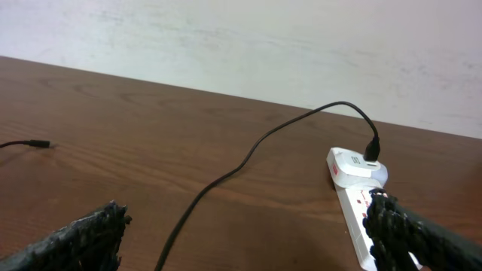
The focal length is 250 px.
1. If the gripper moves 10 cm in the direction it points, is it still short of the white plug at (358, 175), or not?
Yep
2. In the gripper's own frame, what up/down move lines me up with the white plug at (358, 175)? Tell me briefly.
It's 10.8 cm down.
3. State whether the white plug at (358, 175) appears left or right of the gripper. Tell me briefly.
Right!
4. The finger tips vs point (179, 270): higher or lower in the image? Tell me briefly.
The finger tips are higher in the image.
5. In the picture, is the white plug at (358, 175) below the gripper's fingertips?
Nope.
